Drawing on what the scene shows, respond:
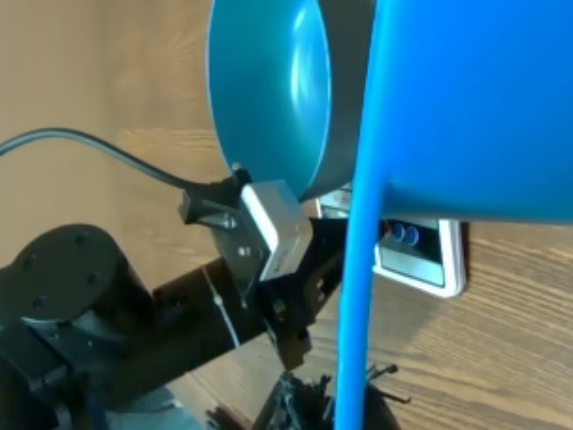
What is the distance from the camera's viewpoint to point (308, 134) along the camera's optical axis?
1.469 feet

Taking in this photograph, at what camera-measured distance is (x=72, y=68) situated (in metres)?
1.11

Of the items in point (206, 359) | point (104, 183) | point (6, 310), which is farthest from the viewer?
point (104, 183)

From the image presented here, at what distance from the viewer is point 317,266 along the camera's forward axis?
37.3 centimetres

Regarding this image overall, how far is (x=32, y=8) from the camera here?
106.1 cm

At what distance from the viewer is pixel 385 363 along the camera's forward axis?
1.577 ft

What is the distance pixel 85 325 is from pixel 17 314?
3.1cm

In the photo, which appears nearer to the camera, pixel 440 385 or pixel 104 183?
pixel 440 385

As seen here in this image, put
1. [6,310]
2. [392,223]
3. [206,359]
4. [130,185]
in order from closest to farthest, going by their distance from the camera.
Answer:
[6,310], [206,359], [392,223], [130,185]

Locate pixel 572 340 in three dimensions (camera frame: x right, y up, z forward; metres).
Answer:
(0.156, -0.068, 0.323)

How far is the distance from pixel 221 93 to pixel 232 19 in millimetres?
53

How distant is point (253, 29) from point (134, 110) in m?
0.62

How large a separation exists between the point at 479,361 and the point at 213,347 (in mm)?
168

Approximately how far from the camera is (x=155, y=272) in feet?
3.36

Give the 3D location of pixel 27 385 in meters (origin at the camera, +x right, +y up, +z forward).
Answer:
(-0.141, -0.093, 0.354)

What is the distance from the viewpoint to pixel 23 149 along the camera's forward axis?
1.09 metres

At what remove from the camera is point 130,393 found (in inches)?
14.53

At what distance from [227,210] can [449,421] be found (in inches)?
8.88

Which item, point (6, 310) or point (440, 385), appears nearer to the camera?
point (6, 310)

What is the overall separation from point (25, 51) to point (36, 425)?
0.87 meters

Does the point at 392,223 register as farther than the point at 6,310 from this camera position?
Yes

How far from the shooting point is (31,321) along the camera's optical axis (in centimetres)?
30.4

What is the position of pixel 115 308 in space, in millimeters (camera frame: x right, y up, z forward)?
(-84, -46, 316)
